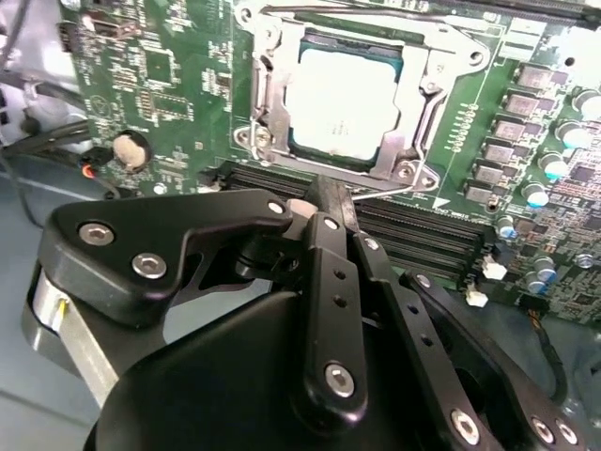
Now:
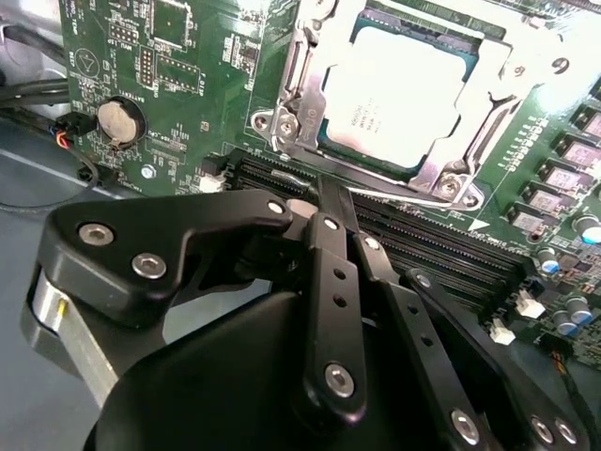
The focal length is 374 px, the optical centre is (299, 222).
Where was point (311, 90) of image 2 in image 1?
[275, 106]
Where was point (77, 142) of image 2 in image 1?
[101, 171]
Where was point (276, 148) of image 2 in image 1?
[257, 157]
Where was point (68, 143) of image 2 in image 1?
[93, 173]
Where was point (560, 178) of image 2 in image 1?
[496, 154]
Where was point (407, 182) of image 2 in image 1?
[368, 172]
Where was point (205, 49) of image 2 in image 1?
[188, 83]
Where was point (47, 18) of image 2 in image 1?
[66, 75]
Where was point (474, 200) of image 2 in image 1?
[431, 181]
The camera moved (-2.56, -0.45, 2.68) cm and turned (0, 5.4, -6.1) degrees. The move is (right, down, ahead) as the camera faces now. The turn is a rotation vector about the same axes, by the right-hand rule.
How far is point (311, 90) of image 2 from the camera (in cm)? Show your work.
In image 1: (275, 106)
Lens distortion: small
With the camera's turn undone = (275, 106) rotated by (0, -5.4, 6.1) degrees = (252, 101)
Disparity in x = 252 - 311 = -59 px
Pixels from centre = 252 - 299 = -47 px
Depth = (focal length * move right - pixels from centre * move ahead) / disparity = (374 * (-2.56) - (-47) * 2.68) / (-59) = (-957.44 - (-125.96)) / (-59) = -831.48 / (-59) = 14.1 cm
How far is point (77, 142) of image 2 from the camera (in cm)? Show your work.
In image 1: (101, 171)
Lens distortion: small
With the camera's turn undone = (101, 171) rotated by (0, -5.4, 6.1) degrees = (61, 144)
Disparity in x = 61 - 77 = -16 px
Pixels from centre = 61 - 299 = -238 px
Depth = (focal length * move right - pixels from centre * move ahead) / disparity = (374 * (-2.56) - (-238) * 2.68) / (-16) = (-957.44 - (-637.84)) / (-16) = -319.6 / (-16) = 20.0 cm
